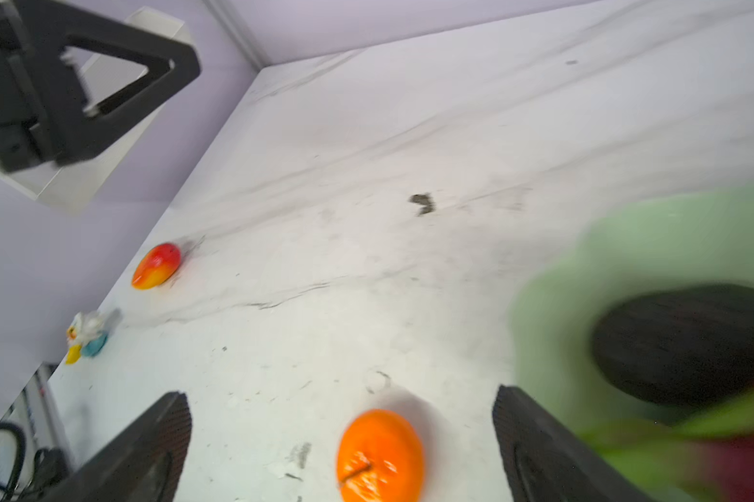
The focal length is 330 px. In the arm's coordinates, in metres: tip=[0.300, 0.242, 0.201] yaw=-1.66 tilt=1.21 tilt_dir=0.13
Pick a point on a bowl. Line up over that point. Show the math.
Bowl: pixel (658, 250)
Going straight down, the gripper lands at: (471, 458)
Error right in the image: about 0.141 m
Error up in the image: about 0.086 m
Image right, in the arm's axes = (cos(yaw), sin(yaw)) = (cos(-1.66), sin(-1.66)) = (-0.089, -0.996)
Image up, in the arm's axes = (-sin(yaw), cos(yaw)) = (0.996, -0.089)
Move = error right * image right + error up * image up = 0.141 * (-0.089, -0.996) + 0.086 * (0.996, -0.089) = (0.073, -0.148) m
Target = tip + move = (0.300, 0.242) + (0.073, -0.148) = (0.373, 0.094) m
Length of the move = sqrt(0.073^2 + (-0.148)^2) = 0.165 m
Already lined up (within 0.02 m)? 0.165 >= 0.02, so no
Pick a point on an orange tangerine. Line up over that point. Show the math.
Orange tangerine: pixel (379, 463)
Going straight down, the gripper lands at: (471, 458)
Error right in the image: about -0.050 m
Error up in the image: about -0.003 m
Image right, in the arm's axes = (cos(yaw), sin(yaw)) = (cos(-1.66), sin(-1.66)) = (-0.089, -0.996)
Image up, in the arm's axes = (-sin(yaw), cos(yaw)) = (0.996, -0.089)
Move = error right * image right + error up * image up = -0.050 * (-0.089, -0.996) + (-0.003) * (0.996, -0.089) = (0.001, 0.050) m
Target = tip + move = (0.300, 0.242) + (0.001, 0.050) = (0.301, 0.292) m
Length of the move = sqrt(0.001^2 + 0.050^2) = 0.050 m
Already lined up (within 0.02 m)? 0.050 >= 0.02, so no
